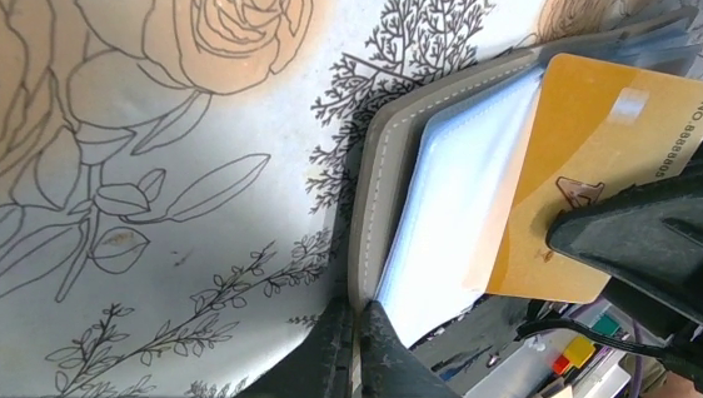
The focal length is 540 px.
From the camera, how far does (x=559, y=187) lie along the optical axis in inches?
6.38

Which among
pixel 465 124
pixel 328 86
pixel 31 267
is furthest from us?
pixel 465 124

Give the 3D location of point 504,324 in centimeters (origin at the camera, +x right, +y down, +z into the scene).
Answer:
(8.8, 7.2, 30.2)

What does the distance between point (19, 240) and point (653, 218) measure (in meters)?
0.163

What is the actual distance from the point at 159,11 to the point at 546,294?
6.36 inches

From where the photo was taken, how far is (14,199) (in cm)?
6.9

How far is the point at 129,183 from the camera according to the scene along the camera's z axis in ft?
0.262

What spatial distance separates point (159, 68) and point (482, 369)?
307 mm

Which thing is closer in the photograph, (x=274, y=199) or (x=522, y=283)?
(x=274, y=199)

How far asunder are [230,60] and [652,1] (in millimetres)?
159

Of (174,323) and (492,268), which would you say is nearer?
(174,323)

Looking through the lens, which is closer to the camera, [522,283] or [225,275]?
[225,275]

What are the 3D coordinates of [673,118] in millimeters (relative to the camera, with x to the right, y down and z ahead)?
(90, -22, 149)

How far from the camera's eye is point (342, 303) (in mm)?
134

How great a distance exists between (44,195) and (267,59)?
0.121ft

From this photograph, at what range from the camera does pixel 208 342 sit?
0.385 feet

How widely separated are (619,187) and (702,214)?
0.026 m

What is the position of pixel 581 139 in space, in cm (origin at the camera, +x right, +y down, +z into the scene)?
(6.5, -1.7, 15.2)

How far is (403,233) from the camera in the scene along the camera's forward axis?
0.133 metres

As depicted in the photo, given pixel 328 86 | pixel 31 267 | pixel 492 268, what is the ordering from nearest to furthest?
pixel 31 267
pixel 328 86
pixel 492 268

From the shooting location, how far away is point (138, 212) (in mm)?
84

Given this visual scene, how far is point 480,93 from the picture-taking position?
0.129 meters

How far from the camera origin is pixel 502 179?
6.04 inches
